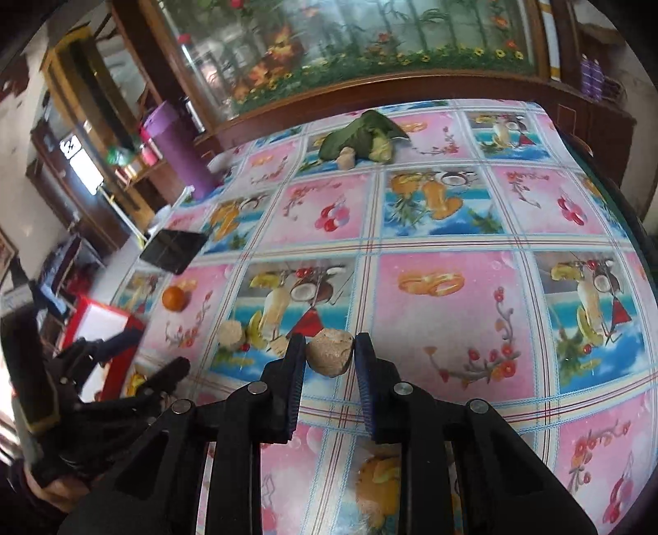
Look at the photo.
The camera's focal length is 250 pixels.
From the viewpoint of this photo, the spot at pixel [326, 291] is 22.0 centimeters away.
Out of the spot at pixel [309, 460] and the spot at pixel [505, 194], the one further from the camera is the spot at pixel [505, 194].
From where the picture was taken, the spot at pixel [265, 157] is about 46.1 centimeters away.
